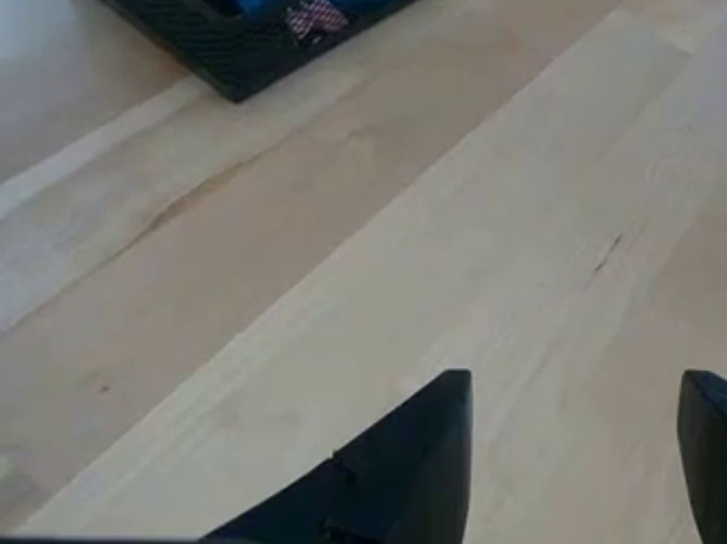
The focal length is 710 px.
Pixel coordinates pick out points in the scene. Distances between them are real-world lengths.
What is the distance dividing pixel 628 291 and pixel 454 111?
0.103 meters

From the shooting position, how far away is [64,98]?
272 mm

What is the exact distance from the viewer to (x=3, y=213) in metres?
0.242

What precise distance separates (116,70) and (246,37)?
0.052 m

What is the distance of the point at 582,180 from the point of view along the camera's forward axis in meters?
0.273

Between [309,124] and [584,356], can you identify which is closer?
[584,356]

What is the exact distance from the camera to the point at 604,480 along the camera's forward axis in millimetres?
204

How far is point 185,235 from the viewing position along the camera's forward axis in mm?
243

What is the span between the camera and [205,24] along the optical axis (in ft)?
0.867

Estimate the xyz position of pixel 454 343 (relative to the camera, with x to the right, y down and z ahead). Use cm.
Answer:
(3.0, 2.3, 22.8)

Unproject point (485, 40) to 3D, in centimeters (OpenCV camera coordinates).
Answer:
(5.6, -10.6, 31.6)

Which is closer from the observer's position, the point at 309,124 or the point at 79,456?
the point at 79,456

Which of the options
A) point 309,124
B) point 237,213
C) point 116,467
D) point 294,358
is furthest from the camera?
point 309,124

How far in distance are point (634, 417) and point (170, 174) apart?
0.177 m

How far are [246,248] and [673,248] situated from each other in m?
0.159

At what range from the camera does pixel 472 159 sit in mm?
274

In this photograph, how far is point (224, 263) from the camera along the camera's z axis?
238 mm

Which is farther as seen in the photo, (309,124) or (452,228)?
(309,124)

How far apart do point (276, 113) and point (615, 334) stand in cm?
15.1

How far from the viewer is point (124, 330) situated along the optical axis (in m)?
0.222

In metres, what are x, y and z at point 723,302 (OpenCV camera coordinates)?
(0.135, 0.011, 0.246)

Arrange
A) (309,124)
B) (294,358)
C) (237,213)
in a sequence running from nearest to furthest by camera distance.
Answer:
(294,358) < (237,213) < (309,124)
